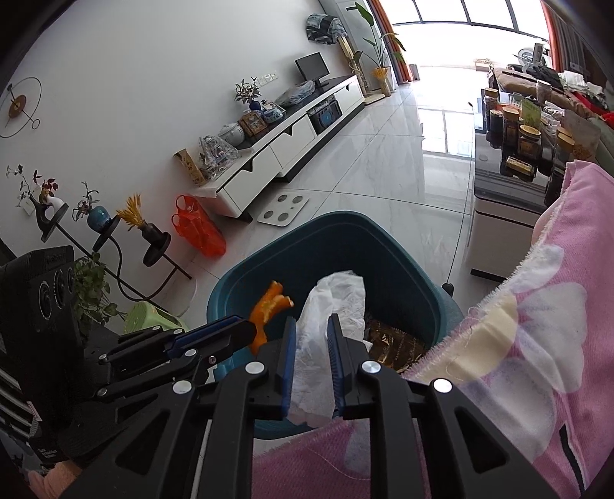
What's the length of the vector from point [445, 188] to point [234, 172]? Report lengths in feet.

Roughly 4.0 feet.

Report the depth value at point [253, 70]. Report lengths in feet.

Close to 4.6 feet.

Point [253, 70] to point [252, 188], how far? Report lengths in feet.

Around 3.7 feet, point to point.

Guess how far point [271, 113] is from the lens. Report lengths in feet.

Its depth is about 4.7 feet.

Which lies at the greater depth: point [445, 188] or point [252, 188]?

I'd go with point [252, 188].

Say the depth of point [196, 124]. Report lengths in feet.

Its depth is about 4.2 feet.

